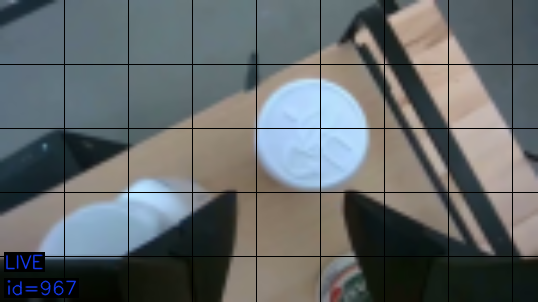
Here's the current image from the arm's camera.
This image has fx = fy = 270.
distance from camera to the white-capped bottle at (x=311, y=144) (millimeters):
97
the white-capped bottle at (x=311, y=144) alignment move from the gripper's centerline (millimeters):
right 5; up 25
